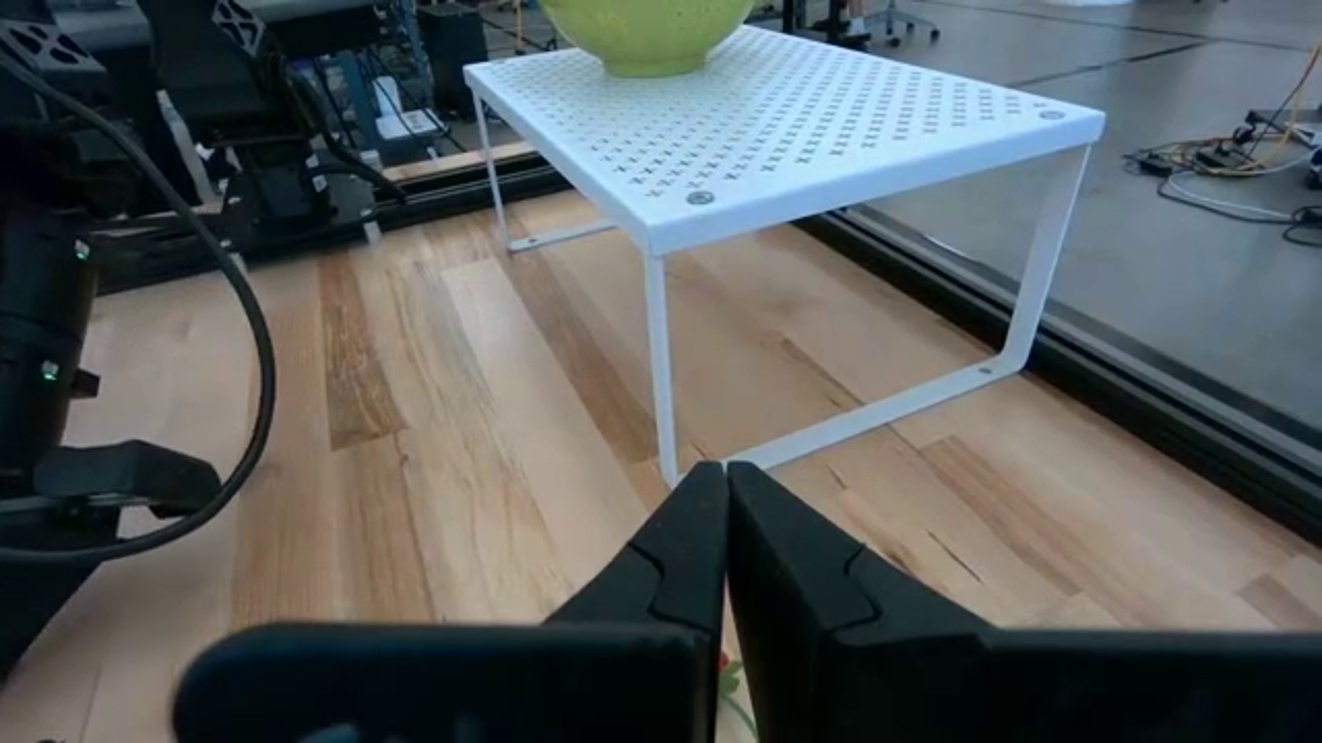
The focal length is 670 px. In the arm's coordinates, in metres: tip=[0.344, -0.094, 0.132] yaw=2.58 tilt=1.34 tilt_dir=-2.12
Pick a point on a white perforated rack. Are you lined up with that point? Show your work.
White perforated rack: at (810, 126)
Where the gripper would land if lowered vertically: below the image
Gap right in the image: about 0.055 m
Gap up in the image: about 0.231 m
Image right, in the arm's axes = (cos(yaw), sin(yaw)) = (cos(2.58), sin(2.58)) = (-0.846, 0.533)
Image up, in the arm's axes = (-sin(yaw), cos(yaw)) = (-0.533, -0.846)
Move = gap right * image right + gap up * image up = 0.055 * (-0.846, 0.533) + 0.231 * (-0.533, -0.846) = (-0.170, -0.166) m
New position = tip + move = (0.344, -0.094) + (-0.170, -0.166) = (0.174, -0.260) m
Length of the move = sqrt((-0.170)^2 + (-0.166)^2) = 0.238 m
Lined up (within 0.02 m)? 0.238 >= 0.02, so no
